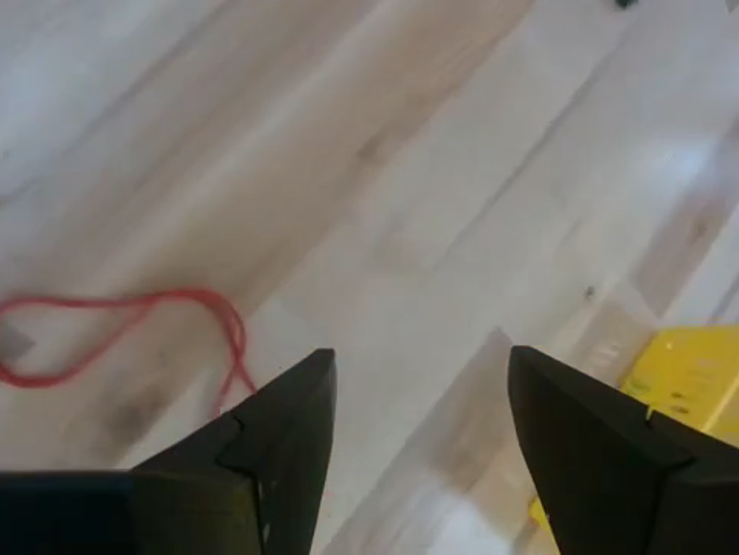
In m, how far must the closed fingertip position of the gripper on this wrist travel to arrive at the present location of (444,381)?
0.111

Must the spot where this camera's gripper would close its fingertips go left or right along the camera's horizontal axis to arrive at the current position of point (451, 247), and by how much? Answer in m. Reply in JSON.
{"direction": "right", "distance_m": 0.022}

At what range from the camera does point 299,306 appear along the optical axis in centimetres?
18.4

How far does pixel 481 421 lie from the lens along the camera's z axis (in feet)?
0.745

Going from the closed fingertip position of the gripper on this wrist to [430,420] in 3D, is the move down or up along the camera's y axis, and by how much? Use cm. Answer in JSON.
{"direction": "down", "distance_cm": 4.2}

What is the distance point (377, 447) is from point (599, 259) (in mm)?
145

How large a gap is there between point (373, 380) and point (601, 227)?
0.140 metres

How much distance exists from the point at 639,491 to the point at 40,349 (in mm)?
160

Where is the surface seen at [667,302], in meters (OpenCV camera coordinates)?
(0.169, 0.014, 0.276)

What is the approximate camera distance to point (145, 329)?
16.3cm

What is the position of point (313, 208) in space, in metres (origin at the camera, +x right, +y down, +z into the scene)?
(-0.020, -0.025, 0.182)

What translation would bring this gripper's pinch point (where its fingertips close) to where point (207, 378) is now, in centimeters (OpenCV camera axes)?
(-6.9, 1.5, 6.4)

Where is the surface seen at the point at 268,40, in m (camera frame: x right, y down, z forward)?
(-0.034, -0.080, 0.169)

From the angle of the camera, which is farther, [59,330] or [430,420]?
[430,420]

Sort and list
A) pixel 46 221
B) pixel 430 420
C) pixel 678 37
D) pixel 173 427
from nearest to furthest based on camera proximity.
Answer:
pixel 46 221
pixel 173 427
pixel 430 420
pixel 678 37

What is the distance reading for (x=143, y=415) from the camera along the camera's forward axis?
16.5 cm

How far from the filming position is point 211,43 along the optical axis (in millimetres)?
161

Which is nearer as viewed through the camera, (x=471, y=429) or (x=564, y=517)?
(x=564, y=517)

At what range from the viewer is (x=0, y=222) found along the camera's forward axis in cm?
14.3

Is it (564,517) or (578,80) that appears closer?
(564,517)

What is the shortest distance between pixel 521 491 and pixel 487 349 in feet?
0.260

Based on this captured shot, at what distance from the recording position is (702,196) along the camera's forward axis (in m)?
0.279

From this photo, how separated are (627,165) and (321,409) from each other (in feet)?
0.752

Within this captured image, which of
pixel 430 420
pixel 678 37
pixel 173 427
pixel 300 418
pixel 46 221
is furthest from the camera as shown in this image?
pixel 678 37

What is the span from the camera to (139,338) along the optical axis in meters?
0.162

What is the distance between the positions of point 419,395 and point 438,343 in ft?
0.077

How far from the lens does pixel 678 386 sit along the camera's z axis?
233 mm
